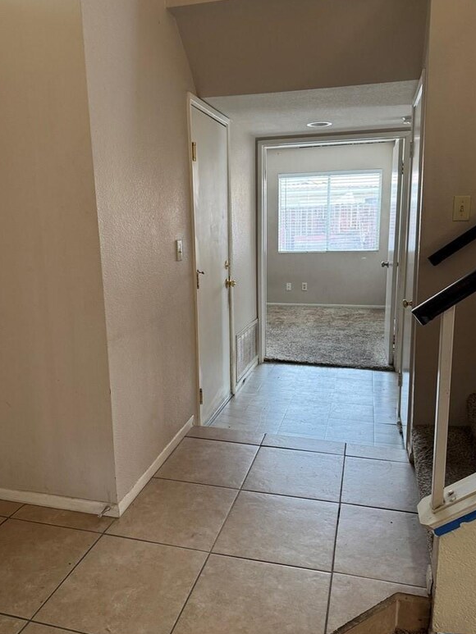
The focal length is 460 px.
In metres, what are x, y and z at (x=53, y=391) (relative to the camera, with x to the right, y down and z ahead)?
(-0.77, 0.31, 1.93)

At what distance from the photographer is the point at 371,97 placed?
285cm

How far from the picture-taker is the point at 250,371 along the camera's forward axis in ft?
14.3

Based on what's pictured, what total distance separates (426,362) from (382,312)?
15.1 ft

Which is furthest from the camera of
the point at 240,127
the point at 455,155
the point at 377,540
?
the point at 240,127

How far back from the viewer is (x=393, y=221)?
441cm

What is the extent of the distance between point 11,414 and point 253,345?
2725 mm

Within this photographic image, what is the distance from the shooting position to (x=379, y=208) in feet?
22.4

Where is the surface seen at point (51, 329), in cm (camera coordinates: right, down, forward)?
(-76, 5, 187)

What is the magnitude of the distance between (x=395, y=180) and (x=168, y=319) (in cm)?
263

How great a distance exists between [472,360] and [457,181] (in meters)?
0.84

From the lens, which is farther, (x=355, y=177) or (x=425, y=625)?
(x=355, y=177)

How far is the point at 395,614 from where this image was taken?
1.50 meters

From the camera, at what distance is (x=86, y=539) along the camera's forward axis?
71.3 inches

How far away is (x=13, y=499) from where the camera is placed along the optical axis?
2.07 metres

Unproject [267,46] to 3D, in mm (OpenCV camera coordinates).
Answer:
(153, -1428, 2426)

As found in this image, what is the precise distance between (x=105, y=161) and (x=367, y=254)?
580 cm

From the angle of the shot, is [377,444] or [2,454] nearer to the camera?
[2,454]

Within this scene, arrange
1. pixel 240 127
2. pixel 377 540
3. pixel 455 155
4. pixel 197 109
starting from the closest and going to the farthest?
pixel 377 540 → pixel 455 155 → pixel 197 109 → pixel 240 127

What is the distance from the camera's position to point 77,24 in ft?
5.23

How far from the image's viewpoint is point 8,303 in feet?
6.19

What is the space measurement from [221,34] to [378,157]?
4.89 metres

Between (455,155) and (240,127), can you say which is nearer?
(455,155)
